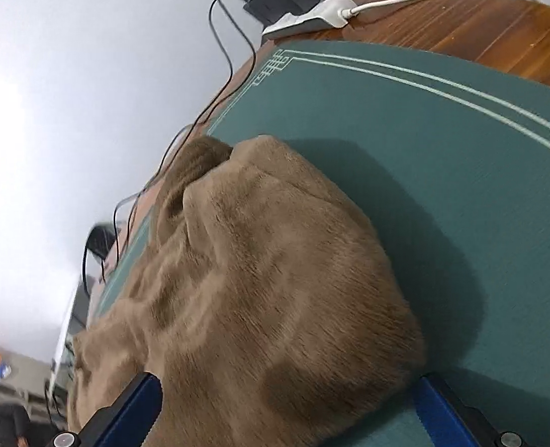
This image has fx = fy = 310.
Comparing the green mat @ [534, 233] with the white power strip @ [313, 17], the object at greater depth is the white power strip.
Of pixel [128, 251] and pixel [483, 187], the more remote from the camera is pixel [128, 251].
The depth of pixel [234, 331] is 13.1 centimeters.
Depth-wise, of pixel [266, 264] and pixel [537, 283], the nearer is pixel [537, 283].
